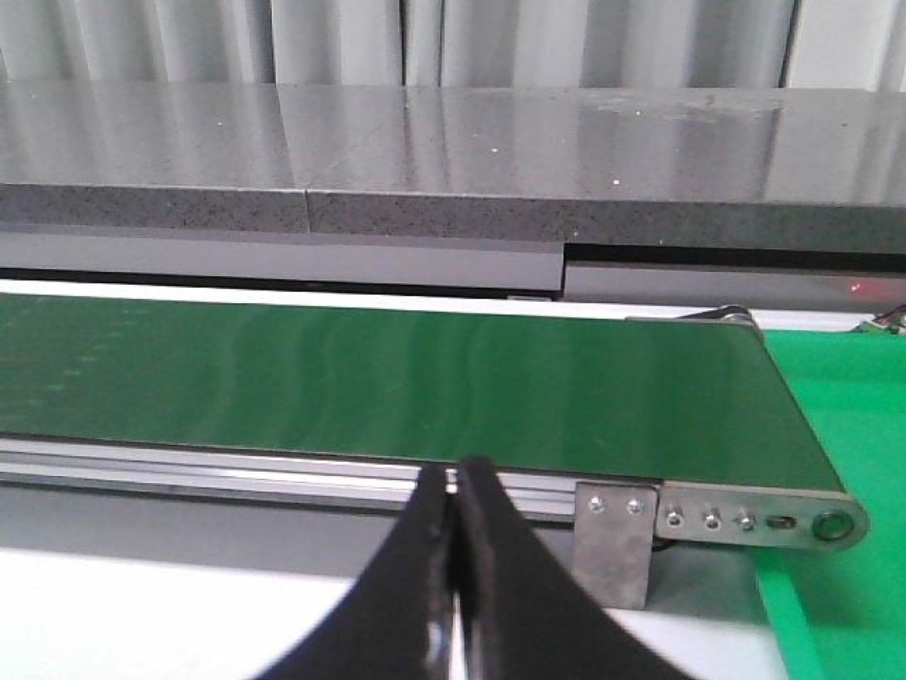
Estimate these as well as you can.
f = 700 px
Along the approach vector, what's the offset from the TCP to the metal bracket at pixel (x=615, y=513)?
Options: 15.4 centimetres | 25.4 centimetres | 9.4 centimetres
15.4 centimetres

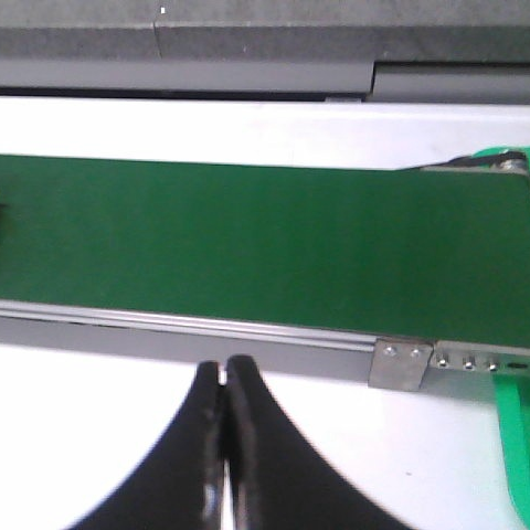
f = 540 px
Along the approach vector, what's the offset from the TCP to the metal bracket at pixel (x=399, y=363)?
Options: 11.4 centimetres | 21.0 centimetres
21.0 centimetres

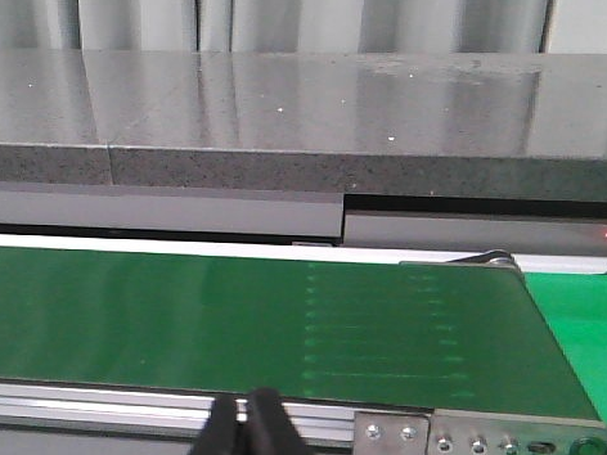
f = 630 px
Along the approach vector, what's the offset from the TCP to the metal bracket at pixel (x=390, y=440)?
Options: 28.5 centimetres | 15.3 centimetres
15.3 centimetres

